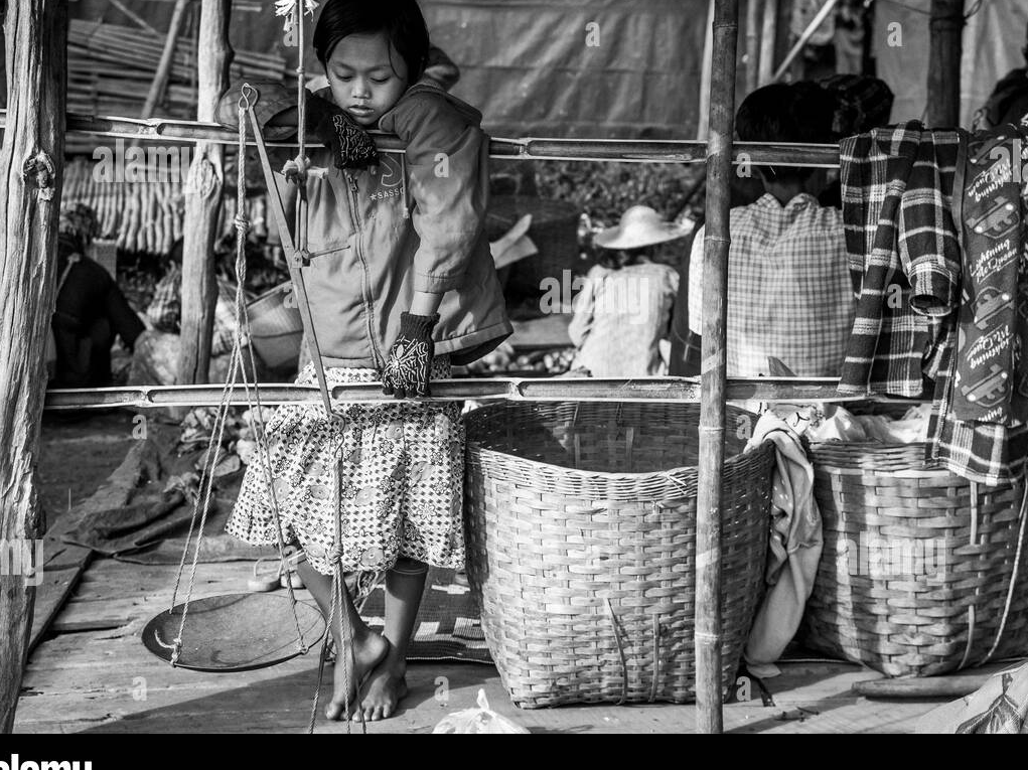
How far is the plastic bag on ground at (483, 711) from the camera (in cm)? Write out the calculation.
Edge pixels: (431, 732), (530, 732)
Actual size ≈ 21.6 cm
Size in the image = 530 - 431 = 99 px
Focal length ≈ 1210 px
Depth = focal length × actual size / size in the image = 1210 × 21.6 / 99 = 264.0 cm
